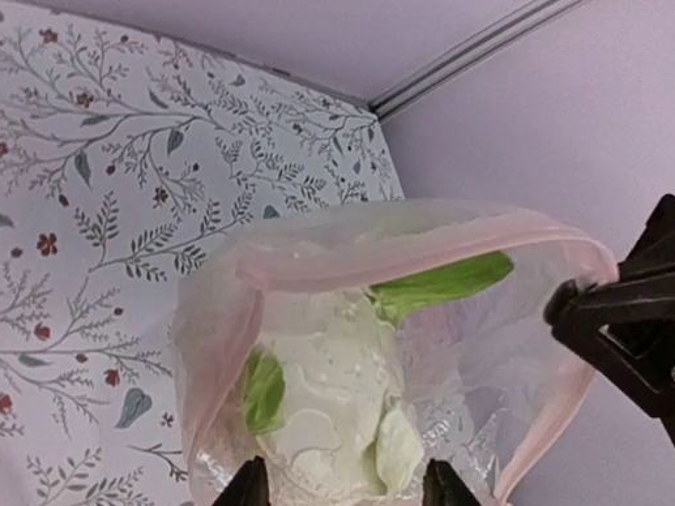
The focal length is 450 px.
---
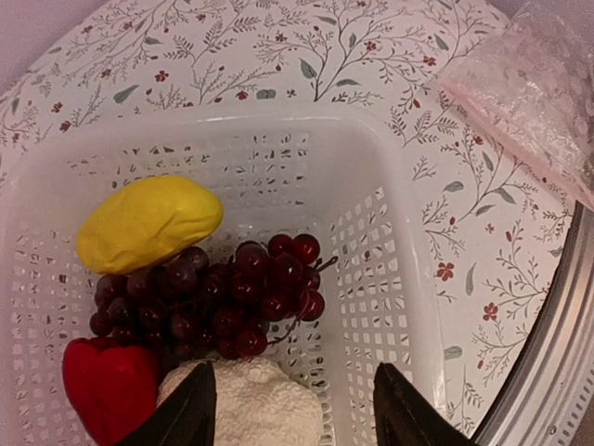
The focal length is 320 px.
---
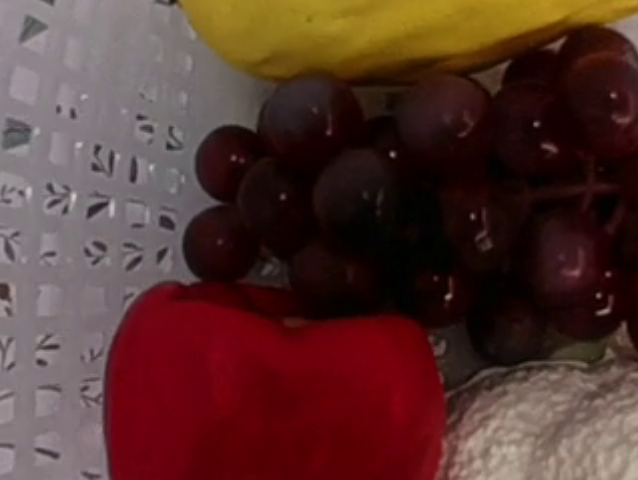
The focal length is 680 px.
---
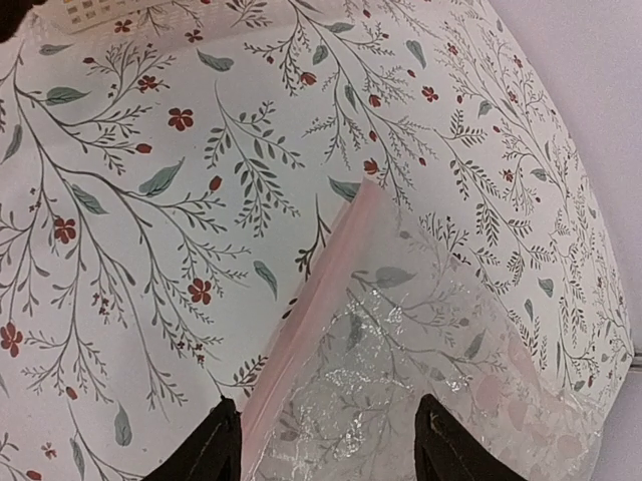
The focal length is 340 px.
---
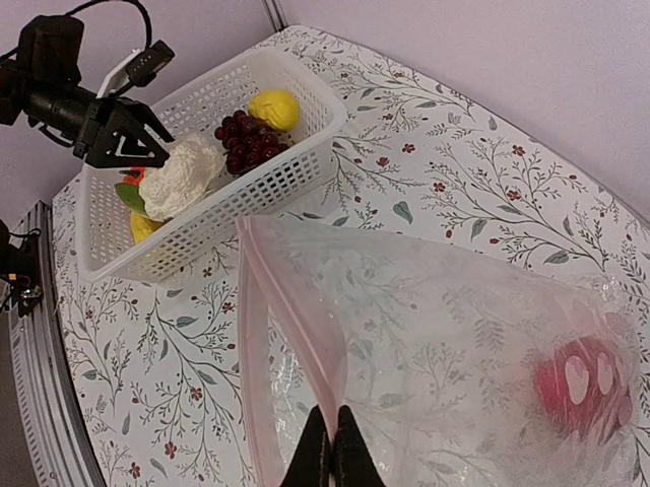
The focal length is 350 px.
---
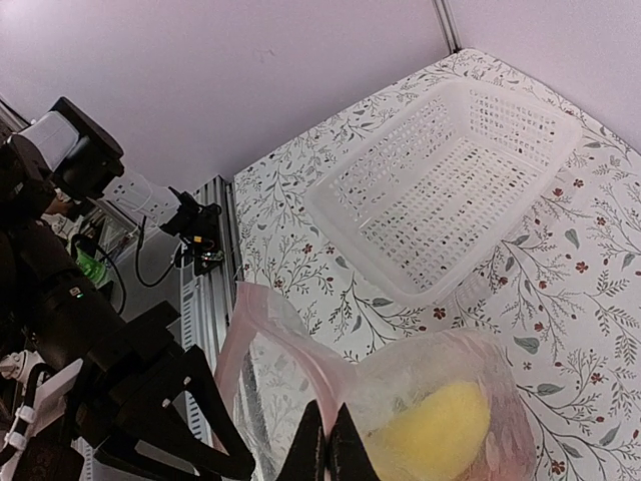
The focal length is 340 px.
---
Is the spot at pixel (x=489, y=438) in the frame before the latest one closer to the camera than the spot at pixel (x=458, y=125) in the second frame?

yes

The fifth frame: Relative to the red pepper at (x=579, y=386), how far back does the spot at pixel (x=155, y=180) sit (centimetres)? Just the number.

9.3

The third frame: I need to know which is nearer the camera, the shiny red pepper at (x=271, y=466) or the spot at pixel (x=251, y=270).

shiny red pepper at (x=271, y=466)

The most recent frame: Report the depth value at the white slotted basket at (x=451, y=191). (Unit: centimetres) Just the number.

51.0

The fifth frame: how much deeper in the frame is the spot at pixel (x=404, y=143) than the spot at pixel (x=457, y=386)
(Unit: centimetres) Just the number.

15.7

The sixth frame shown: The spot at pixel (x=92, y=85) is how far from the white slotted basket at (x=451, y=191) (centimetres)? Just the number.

78.1

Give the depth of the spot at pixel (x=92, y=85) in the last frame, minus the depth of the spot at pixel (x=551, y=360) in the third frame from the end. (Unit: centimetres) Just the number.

32.4

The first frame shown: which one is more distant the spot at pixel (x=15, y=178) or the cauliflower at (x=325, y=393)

spot at pixel (x=15, y=178)

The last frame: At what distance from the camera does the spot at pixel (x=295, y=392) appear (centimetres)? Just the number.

43.7

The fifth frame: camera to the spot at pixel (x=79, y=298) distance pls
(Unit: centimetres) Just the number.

43.9

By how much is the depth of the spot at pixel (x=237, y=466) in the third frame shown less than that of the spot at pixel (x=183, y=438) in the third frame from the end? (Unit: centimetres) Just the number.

4.1

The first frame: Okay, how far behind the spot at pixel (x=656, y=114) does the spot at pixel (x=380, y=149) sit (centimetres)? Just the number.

18.5

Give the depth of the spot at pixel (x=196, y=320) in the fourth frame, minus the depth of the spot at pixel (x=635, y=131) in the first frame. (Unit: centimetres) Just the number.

-31.0

